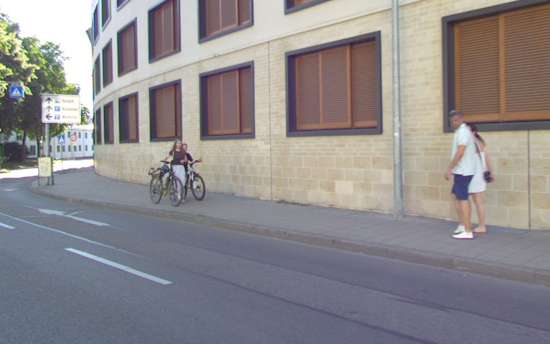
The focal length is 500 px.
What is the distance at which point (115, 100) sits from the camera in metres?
24.2

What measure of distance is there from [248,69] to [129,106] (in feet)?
33.6

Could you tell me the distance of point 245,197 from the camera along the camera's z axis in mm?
14166

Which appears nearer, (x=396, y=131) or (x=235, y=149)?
(x=396, y=131)

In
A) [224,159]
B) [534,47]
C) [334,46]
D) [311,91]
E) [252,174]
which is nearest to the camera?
[534,47]

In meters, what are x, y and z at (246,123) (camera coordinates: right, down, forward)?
(-0.83, -1.37, 14.46)

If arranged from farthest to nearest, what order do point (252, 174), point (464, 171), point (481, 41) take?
point (252, 174)
point (481, 41)
point (464, 171)

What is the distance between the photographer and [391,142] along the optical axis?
10.1 m

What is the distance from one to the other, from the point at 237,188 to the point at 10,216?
19.3 feet

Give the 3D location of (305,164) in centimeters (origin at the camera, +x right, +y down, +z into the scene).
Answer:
(75, -18, 1210)

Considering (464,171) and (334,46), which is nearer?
(464,171)

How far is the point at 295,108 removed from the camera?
12.6 metres

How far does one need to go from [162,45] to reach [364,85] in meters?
10.6

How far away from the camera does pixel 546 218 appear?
799cm

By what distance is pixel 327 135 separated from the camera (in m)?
11.4

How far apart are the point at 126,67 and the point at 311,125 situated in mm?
13667

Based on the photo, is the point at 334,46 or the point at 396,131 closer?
the point at 396,131

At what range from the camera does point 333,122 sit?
11562 millimetres

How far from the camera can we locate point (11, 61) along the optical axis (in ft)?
165

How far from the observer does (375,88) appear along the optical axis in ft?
35.0

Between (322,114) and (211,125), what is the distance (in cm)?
510

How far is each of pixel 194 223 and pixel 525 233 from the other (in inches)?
250

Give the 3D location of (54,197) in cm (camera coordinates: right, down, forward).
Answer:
(-775, 85, 1797)
